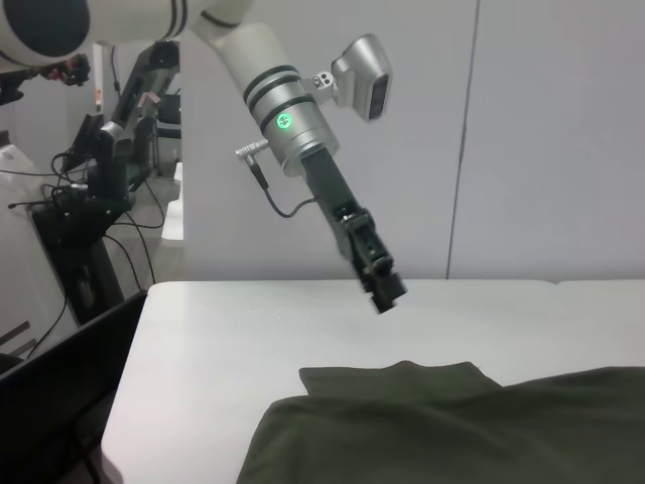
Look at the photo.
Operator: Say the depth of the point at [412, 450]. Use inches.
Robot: 19.2 inches
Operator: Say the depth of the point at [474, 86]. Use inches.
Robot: 33.9 inches
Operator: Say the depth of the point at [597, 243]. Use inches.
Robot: 37.8 inches
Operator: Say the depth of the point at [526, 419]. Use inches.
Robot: 21.3 inches
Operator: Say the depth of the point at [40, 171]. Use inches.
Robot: 67.3 inches
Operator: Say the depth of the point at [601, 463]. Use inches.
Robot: 19.1 inches
